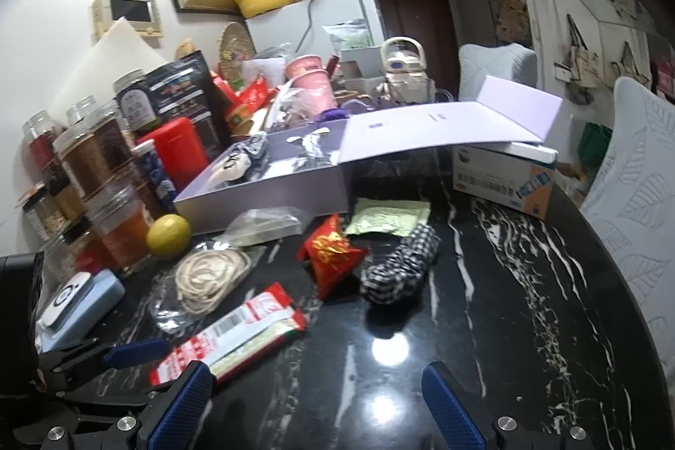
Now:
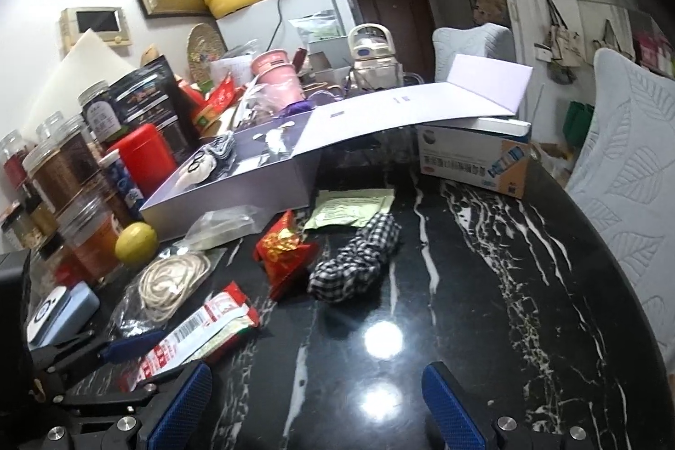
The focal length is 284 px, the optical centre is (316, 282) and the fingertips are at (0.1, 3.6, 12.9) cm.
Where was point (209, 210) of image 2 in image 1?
[252, 208]
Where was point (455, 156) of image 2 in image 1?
[487, 176]
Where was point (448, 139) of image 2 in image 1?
[481, 159]
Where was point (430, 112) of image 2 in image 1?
[465, 133]
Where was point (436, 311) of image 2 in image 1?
[471, 317]
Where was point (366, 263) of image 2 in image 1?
[412, 270]
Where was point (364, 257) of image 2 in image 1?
[410, 264]
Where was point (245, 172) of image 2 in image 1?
[287, 175]
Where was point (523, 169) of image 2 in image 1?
[548, 193]
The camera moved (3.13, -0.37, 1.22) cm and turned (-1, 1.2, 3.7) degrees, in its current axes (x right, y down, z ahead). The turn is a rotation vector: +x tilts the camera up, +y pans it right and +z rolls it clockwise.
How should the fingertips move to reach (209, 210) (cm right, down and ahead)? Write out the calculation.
In image 1: (252, 208)
Lens distortion: too large to triangulate
Depth ≈ 30.7 cm
Right of the camera ≈ -12.5 cm
Down from the camera ≈ -8.4 cm
Offset = (right, down, depth) - fingertips = (-12.5, -8.4, 30.7) - (0.1, 3.6, 12.9) = (-12.6, -12.0, 17.8) cm
Would the fingertips close on that exact spot? no
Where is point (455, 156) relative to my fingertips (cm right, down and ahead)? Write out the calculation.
In image 1: (487, 176)
Lens distortion: too large to triangulate
Depth ≈ 23.9 cm
Right of the camera ≈ 13.9 cm
Down from the camera ≈ -12.6 cm
Offset = (right, down, depth) - fingertips = (13.9, -12.6, 23.9) - (0.1, 3.6, 12.9) = (13.8, -16.2, 11.0) cm
Would the fingertips close on that exact spot? no
